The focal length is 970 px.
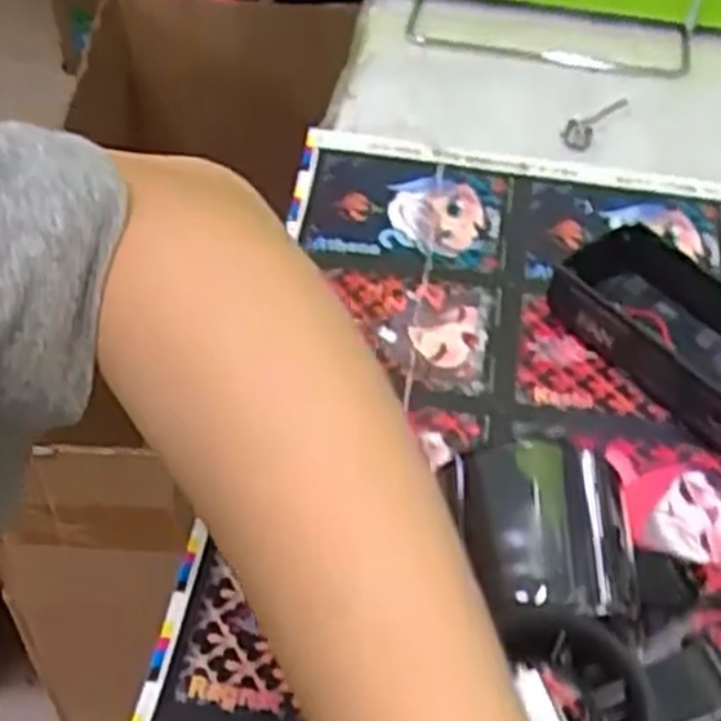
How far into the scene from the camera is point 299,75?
1104 mm

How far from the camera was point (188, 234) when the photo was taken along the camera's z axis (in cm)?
23.2

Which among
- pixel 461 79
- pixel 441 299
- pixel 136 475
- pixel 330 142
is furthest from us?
pixel 136 475

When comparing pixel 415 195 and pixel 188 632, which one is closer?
pixel 188 632

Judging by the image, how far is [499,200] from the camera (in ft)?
1.393

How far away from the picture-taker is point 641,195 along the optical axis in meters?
0.427

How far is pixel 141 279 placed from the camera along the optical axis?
0.733ft

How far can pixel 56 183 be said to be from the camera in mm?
219

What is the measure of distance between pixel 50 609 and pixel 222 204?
627mm

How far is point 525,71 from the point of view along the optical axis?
508 millimetres

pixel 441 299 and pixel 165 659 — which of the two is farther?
pixel 441 299

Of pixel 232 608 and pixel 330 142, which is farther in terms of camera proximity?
pixel 330 142

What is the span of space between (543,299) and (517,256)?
25mm

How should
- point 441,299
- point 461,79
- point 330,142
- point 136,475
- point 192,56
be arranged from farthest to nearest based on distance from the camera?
point 192,56
point 136,475
point 461,79
point 330,142
point 441,299

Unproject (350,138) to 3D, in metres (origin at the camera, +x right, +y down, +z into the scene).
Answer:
(-0.005, -0.100, 0.443)

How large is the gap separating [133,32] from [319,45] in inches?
9.43

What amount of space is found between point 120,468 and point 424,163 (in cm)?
29.7

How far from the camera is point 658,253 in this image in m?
0.369

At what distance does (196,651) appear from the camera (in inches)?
11.07

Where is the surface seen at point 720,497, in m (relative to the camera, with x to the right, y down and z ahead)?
(0.122, 0.047, 0.330)

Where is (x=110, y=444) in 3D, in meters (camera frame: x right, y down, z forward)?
(-0.155, 0.052, 0.594)

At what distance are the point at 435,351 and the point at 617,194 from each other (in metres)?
0.122

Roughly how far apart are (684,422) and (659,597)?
89 millimetres
